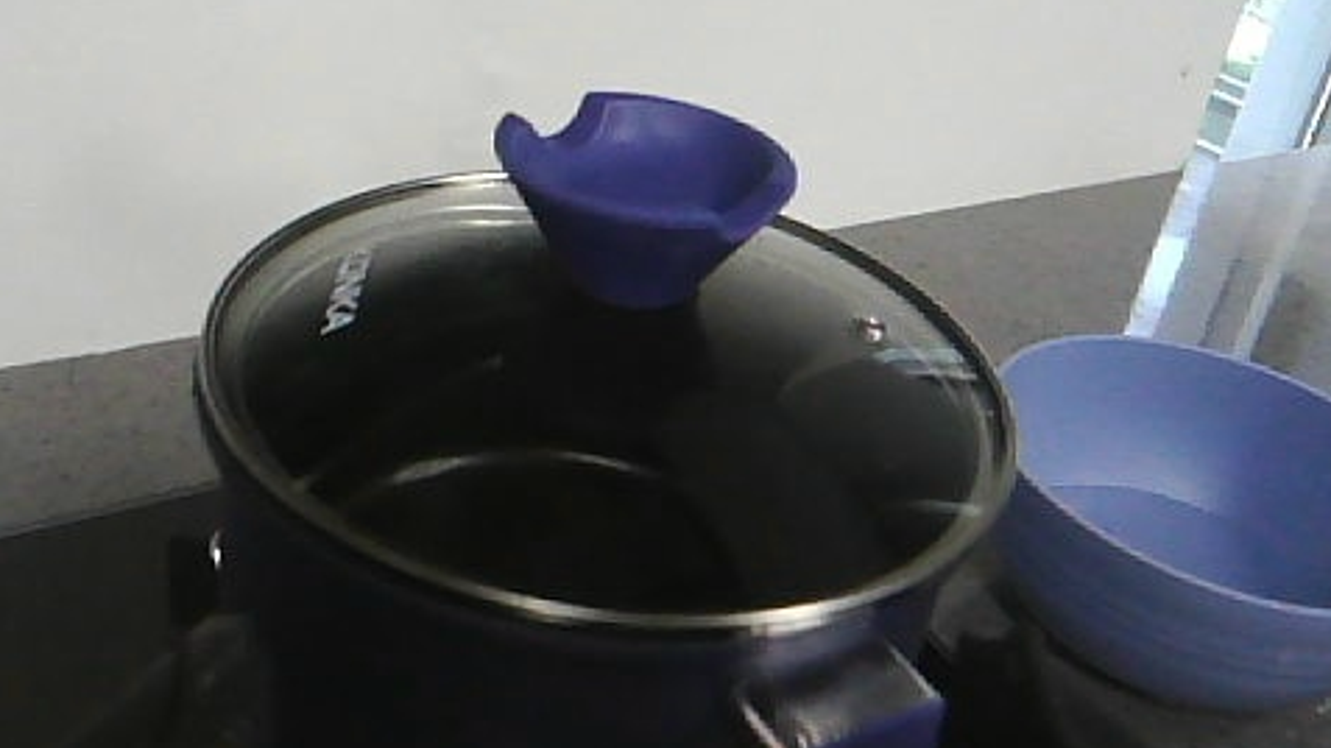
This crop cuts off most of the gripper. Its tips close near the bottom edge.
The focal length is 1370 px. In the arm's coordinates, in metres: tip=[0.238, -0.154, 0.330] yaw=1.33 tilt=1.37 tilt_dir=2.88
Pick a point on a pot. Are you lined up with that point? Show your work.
Pot: pixel (537, 693)
Going straight down, the gripper lands: below the image
Gap right in the image ≈ -0.001 m
Gap up in the image ≈ 0.083 m
Image right, in the arm's axes = (cos(yaw), sin(yaw)) = (cos(1.33), sin(1.33)) = (0.238, 0.971)
Image up, in the arm's axes = (-sin(yaw), cos(yaw)) = (-0.971, 0.238)
Move = gap right × image right + gap up × image up = -0.001 × (0.238, 0.971) + 0.083 × (-0.971, 0.238) = (-0.081, 0.019) m
New position = tip + move = (0.238, -0.154) + (-0.081, 0.019) = (0.157, -0.135) m
Length of the move = √((-0.081)² + 0.019²) = 0.083 m
Lined up (within 0.02 m)? 0.083 ≥ 0.02, so no
